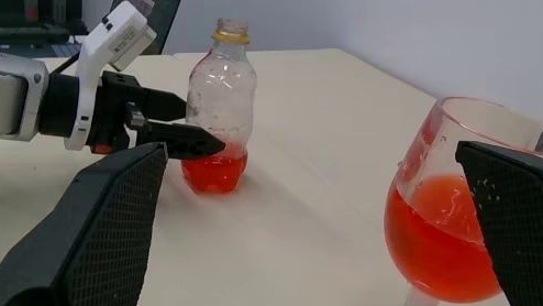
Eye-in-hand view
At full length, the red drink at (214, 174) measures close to 5.6 cm.
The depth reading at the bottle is 35.7 cm.
